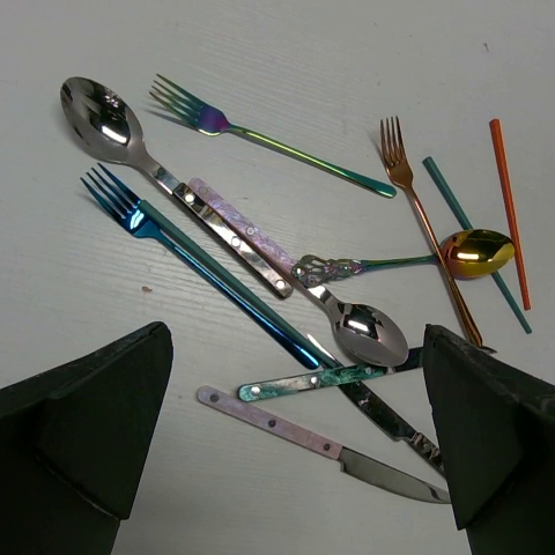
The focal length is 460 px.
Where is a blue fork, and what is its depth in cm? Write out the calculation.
Location: (182, 243)
Endpoints: (86, 175), (318, 363)
Size in pixels = √((318 − 86)² + (363 − 175)²) = 299 px
Physical size ≈ 21.2 cm
Depth = focal length × physical size ÷ size in pixels = 460 × 21.2 ÷ 299 = 32.6 cm
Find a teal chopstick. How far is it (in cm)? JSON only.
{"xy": [449, 195], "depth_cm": 41.0}
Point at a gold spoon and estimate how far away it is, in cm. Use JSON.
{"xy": [476, 252], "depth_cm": 38.5}
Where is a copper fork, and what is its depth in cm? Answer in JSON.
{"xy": [422, 214], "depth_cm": 39.8}
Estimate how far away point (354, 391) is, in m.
0.35
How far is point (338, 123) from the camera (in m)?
0.39
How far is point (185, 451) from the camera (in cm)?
31.3
